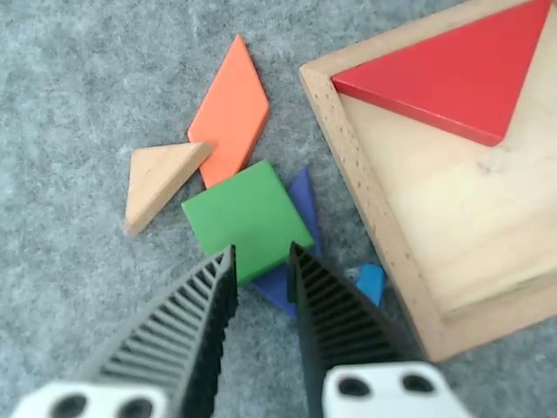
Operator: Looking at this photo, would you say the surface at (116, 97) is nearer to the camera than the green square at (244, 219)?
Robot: No.
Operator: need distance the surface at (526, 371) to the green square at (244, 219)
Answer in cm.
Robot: 11.3
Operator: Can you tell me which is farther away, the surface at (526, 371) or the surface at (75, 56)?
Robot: surface at (75, 56)
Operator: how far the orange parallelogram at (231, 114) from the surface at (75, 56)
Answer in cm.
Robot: 8.0
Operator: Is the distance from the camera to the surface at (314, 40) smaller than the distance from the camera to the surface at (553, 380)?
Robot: No.
